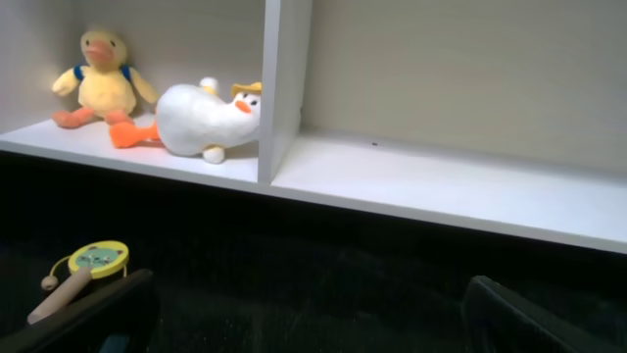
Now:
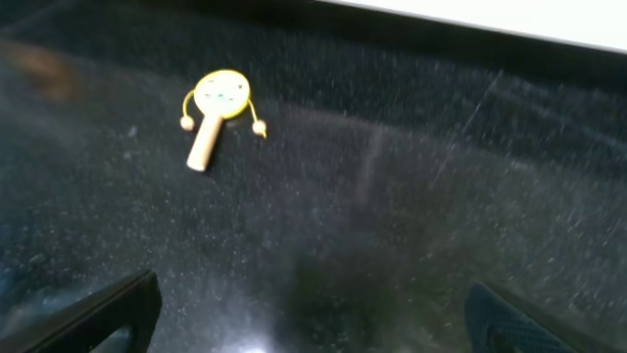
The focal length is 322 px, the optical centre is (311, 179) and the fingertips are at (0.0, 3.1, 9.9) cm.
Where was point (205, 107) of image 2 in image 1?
[76, 267]
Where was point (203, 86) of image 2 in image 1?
[82, 252]
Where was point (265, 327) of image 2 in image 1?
out of view
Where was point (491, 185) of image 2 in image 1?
[341, 334]
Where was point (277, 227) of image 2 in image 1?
out of view
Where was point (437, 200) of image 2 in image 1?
[291, 349]
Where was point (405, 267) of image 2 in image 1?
out of view
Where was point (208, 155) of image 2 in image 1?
[59, 305]
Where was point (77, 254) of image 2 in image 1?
out of view
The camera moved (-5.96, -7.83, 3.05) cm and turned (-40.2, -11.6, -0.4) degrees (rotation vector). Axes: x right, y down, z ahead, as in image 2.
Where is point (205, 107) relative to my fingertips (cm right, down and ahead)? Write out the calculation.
Same point in image 1: (76, 267)
Lens distortion: small
Corrected for the turn = (76, 267) rotated by (40.2, 11.6, 0.4) degrees = (155, 31)
Disparity in y = 31 - 107 = -76 px
Pixels from centre = 31 - 179 = -148 px
Depth = (focal length * move down - pixels from centre * move ahead) / disparity = (322 * (-7.83) - (-148) * 3.05) / (-76) = (-2521.26 - (-451.4)) / (-76) = -2069.86 / (-76) = 27.2 cm
Right of the camera = (x - centre x) * depth / focal length = (205 - 311) * 27.2 / 322 = -9.0 cm
Down from the camera = (y - centre y) * depth / focal length = (107 - 179) * 27.2 / 322 = -6.1 cm
From the fingertips = (right, down, depth) - fingertips = (-9.0, -6.1, 27.2) - (0.0, 3.1, 9.9) = (-9.0, -9.2, 17.3) cm
Between the fingers? no
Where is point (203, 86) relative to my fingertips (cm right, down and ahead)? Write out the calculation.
Same point in image 1: (82, 252)
Lens distortion: small
Corrected for the turn = (82, 252) rotated by (40.2, 11.6, 0.4) degrees = (154, 15)
Disparity in y = 15 - 86 = -71 px
Pixels from centre = 15 - 179 = -164 px
Depth = (focal length * move down - pixels from centre * move ahead) / disparity = (322 * (-7.83) - (-164) * 3.05) / (-71) = (-2521.26 - (-500.2)) / (-71) = -2021.06 / (-71) = 28.5 cm
Right of the camera ~ -9.7 cm
Down from the camera ~ -8.3 cm
From the fingertips = (right, down, depth) - fingertips = (-9.7, -8.3, 28.5) - (0.0, 3.1, 9.9) = (-9.7, -11.4, 18.6) cm
Between the fingers? no
